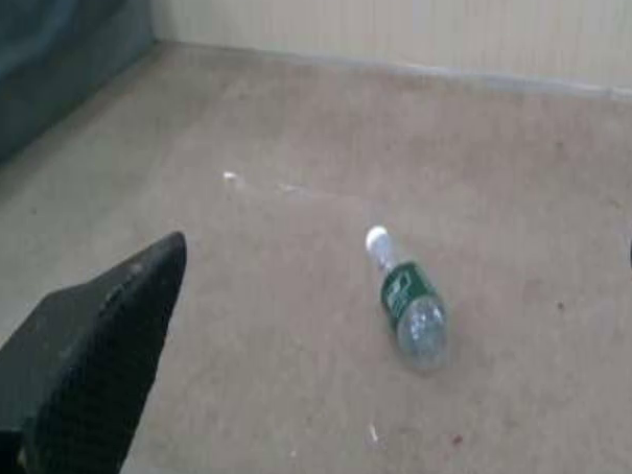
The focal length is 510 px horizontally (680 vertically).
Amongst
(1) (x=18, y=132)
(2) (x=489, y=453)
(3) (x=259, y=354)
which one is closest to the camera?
(2) (x=489, y=453)

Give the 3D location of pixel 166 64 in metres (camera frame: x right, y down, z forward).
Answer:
(-0.343, -0.301, 1.223)

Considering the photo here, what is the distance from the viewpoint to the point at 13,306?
2.266 ft

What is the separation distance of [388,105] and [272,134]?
0.24 metres

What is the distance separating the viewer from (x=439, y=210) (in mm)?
772

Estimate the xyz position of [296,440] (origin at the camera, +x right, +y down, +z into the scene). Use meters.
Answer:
(-0.018, 0.153, 0.513)

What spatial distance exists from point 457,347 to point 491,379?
5.2 cm

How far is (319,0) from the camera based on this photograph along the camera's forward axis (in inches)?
45.15

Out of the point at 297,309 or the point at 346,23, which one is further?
the point at 346,23

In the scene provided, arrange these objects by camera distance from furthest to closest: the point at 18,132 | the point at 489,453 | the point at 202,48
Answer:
the point at 202,48 > the point at 18,132 > the point at 489,453

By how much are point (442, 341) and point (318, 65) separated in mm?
744

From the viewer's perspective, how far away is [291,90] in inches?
42.98

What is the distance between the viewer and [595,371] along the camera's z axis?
1.762ft

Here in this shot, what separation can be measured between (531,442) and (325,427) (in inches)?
8.10

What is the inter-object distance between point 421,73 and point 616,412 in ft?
2.50

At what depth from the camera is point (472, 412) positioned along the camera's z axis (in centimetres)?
51.6

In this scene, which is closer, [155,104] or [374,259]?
[374,259]

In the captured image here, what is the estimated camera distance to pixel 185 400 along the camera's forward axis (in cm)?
56.2

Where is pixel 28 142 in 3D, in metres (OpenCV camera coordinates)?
(-0.526, -0.130, 0.991)

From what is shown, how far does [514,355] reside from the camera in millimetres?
562

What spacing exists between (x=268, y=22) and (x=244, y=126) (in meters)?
0.31

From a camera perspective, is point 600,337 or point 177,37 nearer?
point 600,337

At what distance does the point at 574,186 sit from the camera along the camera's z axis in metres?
0.80
